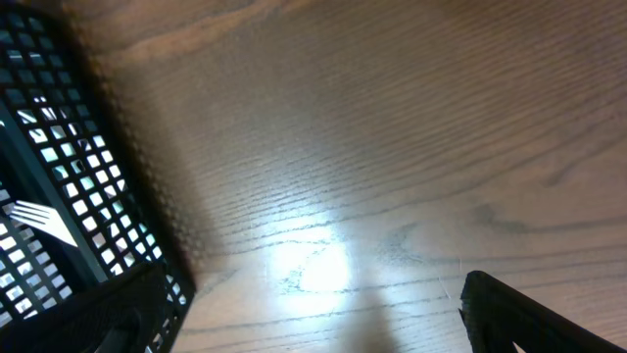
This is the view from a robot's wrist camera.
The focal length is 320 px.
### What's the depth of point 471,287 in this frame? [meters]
Close to 0.090m.

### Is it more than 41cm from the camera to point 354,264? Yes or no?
No

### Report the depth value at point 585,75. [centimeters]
Looks like 21.1cm.

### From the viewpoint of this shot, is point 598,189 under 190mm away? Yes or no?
No

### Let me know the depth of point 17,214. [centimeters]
The camera is 26.2cm from point 17,214.

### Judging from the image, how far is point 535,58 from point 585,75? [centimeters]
About 3.5cm, straight-line.

